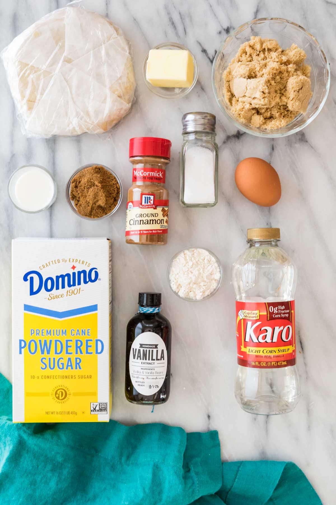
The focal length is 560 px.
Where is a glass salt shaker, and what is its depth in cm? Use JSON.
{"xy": [199, 160], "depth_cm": 56.9}
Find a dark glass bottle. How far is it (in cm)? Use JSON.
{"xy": [148, 353], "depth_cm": 55.9}
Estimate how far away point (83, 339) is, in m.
0.56
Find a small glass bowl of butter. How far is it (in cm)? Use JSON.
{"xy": [175, 73], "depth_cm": 56.5}
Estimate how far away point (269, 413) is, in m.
0.58
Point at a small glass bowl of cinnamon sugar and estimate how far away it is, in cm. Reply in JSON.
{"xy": [94, 192], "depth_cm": 56.8}
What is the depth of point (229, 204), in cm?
59.8
